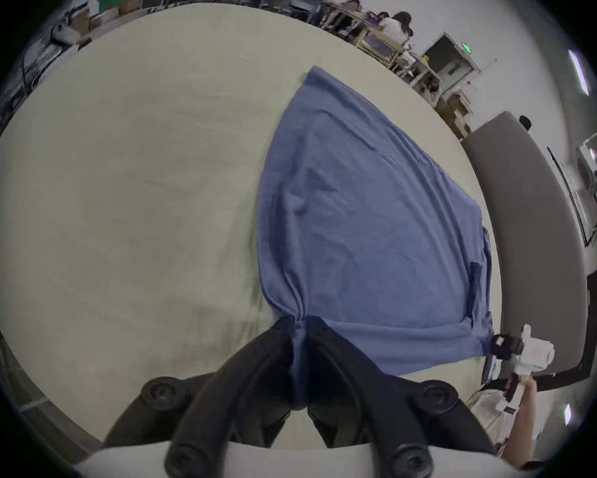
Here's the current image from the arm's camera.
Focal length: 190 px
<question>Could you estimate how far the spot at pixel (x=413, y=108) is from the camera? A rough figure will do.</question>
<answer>52 cm.</answer>
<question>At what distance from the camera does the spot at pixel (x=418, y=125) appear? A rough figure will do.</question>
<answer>45 cm.</answer>
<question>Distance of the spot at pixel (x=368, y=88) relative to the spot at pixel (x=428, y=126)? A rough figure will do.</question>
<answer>35 cm.</answer>
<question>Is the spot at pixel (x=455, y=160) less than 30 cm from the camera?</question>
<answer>Nope.</answer>
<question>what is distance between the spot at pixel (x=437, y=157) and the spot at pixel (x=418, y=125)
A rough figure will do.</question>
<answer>13 cm.</answer>
